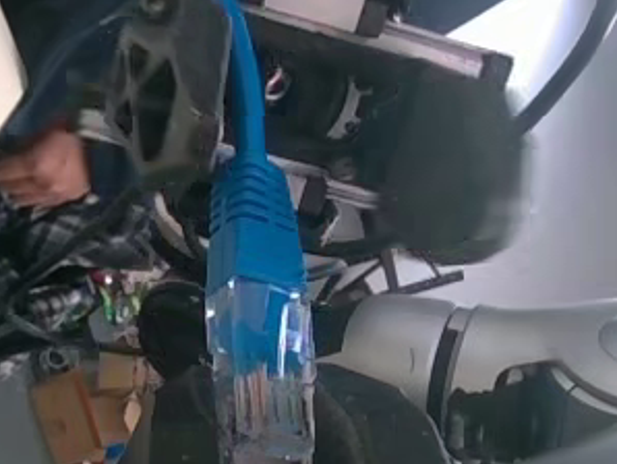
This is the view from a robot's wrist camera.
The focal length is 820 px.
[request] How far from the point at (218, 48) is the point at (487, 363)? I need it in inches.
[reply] Approx. 9.2 inches
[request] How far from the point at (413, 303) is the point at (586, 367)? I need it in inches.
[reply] Approx. 2.9 inches
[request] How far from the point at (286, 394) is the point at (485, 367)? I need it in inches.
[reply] Approx. 10.2 inches
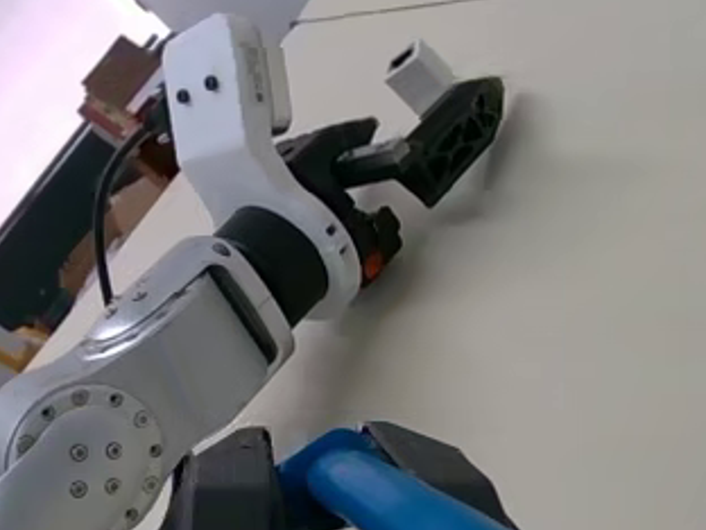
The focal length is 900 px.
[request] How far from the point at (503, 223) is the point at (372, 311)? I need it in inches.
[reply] Approx. 2.5 inches
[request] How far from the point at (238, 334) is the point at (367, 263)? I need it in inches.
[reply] Approx. 3.2 inches
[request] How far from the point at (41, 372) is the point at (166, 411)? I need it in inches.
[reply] Approx. 1.6 inches
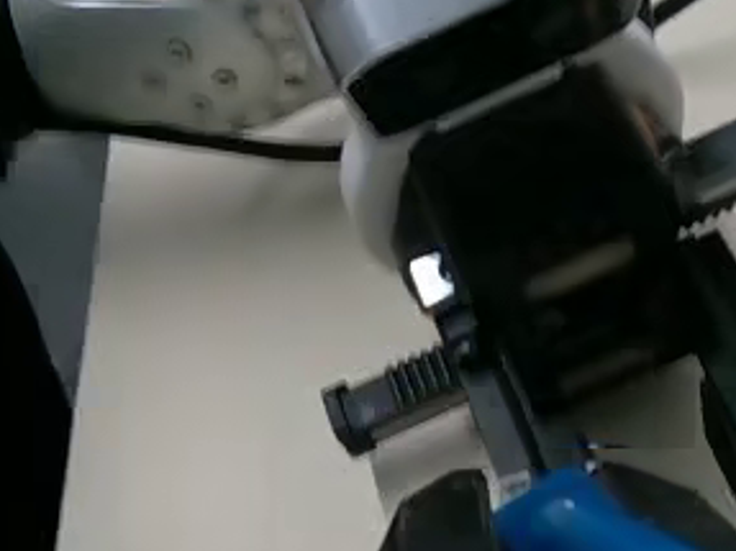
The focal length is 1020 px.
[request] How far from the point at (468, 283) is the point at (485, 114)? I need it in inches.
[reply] Approx. 1.0 inches
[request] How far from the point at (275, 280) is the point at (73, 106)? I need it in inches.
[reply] Approx. 2.6 inches
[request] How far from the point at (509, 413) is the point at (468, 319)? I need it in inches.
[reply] Approx. 0.7 inches
